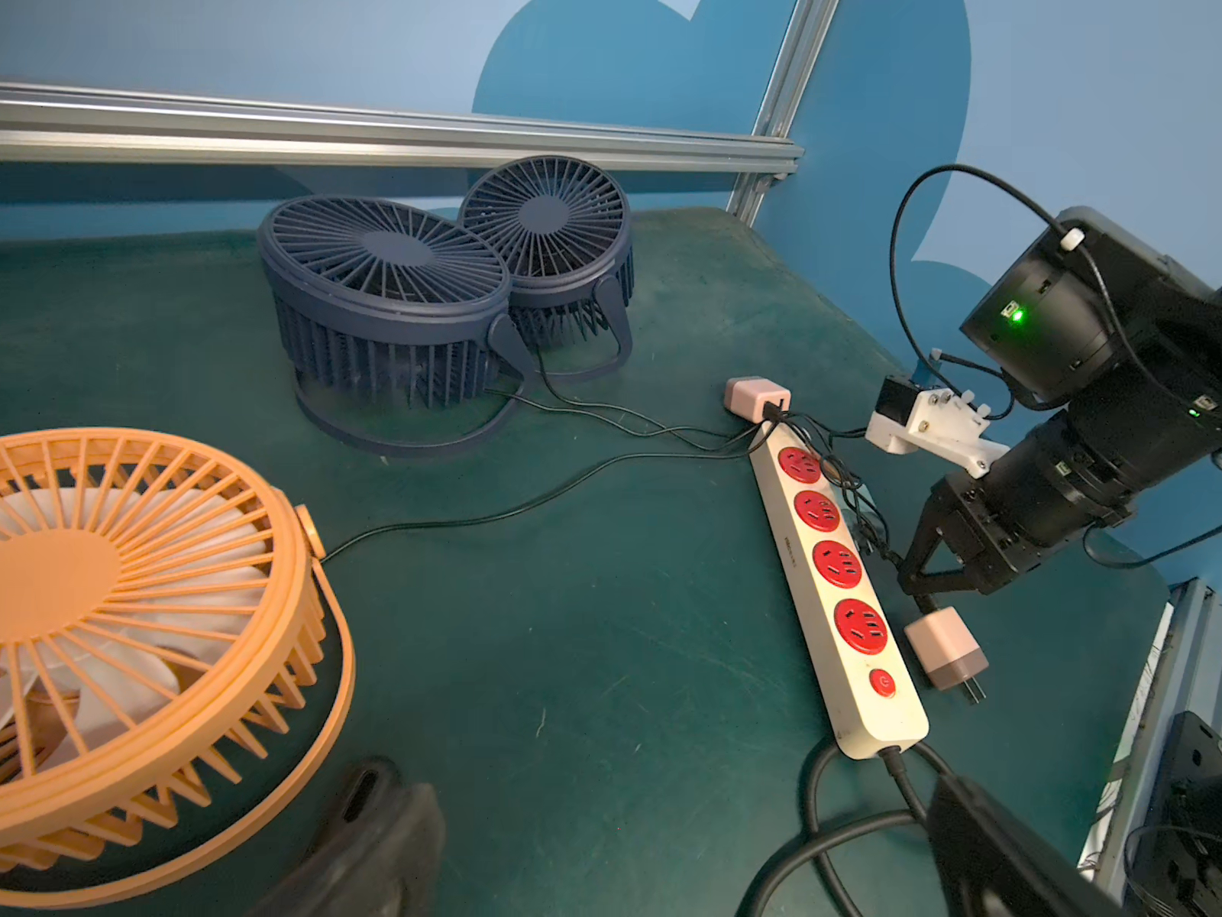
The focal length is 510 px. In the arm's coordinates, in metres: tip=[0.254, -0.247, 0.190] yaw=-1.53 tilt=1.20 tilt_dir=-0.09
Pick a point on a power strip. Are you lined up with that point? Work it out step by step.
Power strip: at (870, 695)
Where the gripper would land if lowered straight down: (554, 883)
Error right in the image: about 0.160 m
Error up in the image: about 0.083 m
Image right, in the arm's axes = (cos(yaw), sin(yaw)) = (cos(-1.53), sin(-1.53)) = (0.041, -0.999)
Image up, in the arm's axes = (-sin(yaw), cos(yaw)) = (0.999, 0.041)
Move = error right * image right + error up * image up = 0.160 * (0.041, -0.999) + 0.083 * (0.999, 0.041) = (0.089, -0.156) m
Goal = tip + move = (0.254, -0.247) + (0.089, -0.156) = (0.343, -0.403) m
Length of the move = sqrt(0.089^2 + (-0.156)^2) = 0.180 m
Lined up (within 0.02 m)? 0.180 >= 0.02, so no
